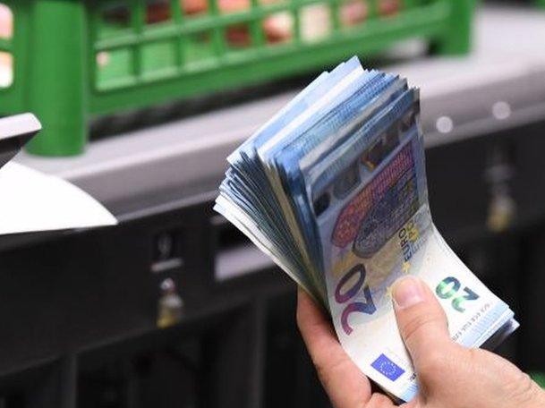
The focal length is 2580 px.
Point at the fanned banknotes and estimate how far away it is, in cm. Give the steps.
Pixel: (354, 217)
Edge pixels: (292, 102), (415, 394)
Size in pixels = sqrt((415 - 292)^2 + (394 - 102)^2) = 317 px
Physical size: about 13.0 cm
Depth = focal length * physical size / size in pixels = 2580 * 13.0 / 317 = 105.8 cm
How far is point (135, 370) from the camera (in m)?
1.297
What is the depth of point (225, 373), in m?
1.323
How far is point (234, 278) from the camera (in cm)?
129.7
